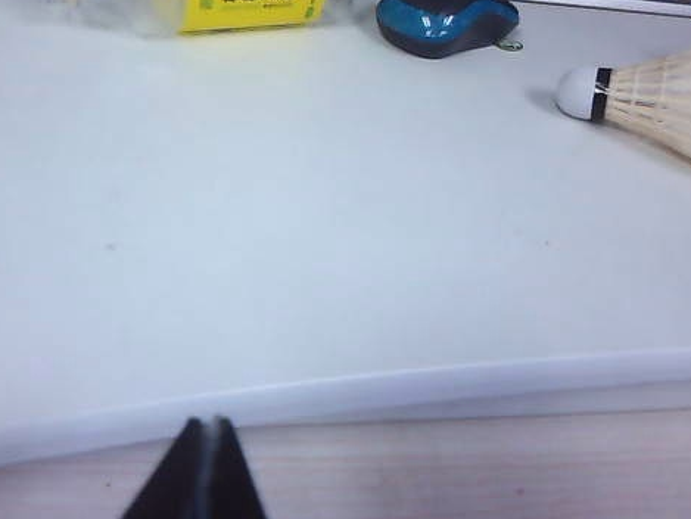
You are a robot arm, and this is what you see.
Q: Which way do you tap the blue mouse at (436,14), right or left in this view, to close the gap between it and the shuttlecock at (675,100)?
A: right
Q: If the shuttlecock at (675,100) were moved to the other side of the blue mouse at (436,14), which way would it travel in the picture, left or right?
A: left
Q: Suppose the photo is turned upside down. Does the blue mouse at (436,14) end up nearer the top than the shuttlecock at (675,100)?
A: no
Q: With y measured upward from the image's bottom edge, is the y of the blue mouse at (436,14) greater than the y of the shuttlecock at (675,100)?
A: yes
